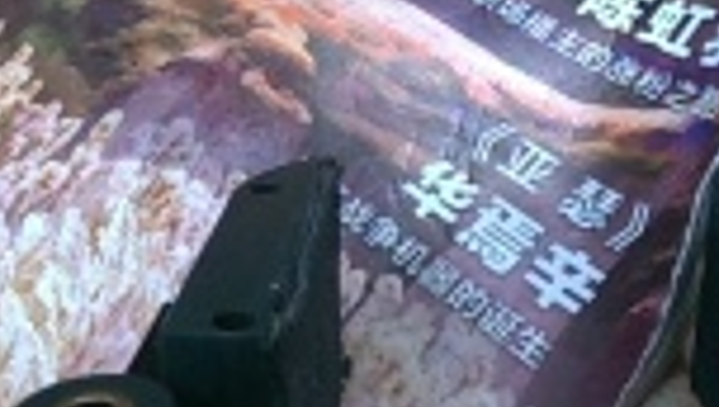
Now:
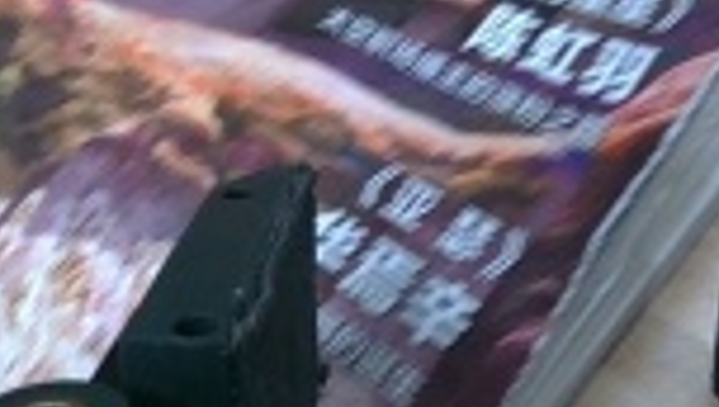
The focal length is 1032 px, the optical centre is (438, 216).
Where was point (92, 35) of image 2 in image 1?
out of view
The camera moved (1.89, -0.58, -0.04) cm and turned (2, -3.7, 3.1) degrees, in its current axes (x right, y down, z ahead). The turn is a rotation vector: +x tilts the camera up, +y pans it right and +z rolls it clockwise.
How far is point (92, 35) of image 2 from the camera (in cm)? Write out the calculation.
Same point in image 1: out of view, so can't triangulate
Depth by eye ~ 14.8 cm
